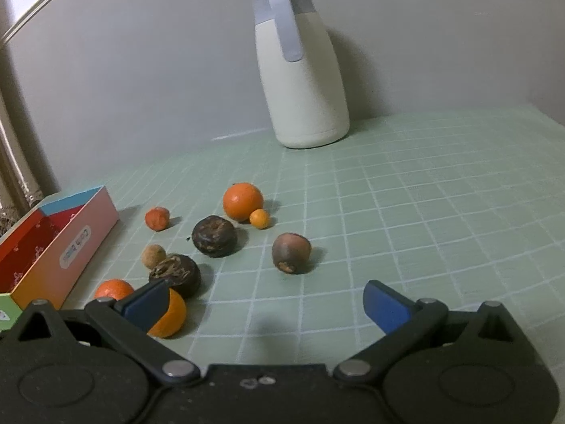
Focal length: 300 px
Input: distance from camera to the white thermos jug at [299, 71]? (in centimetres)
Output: 40.0cm.
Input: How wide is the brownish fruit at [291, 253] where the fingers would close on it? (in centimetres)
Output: 3.0cm.
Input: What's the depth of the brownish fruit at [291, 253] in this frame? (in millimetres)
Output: 225mm.
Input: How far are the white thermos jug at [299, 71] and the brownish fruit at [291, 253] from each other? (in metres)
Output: 0.296m.
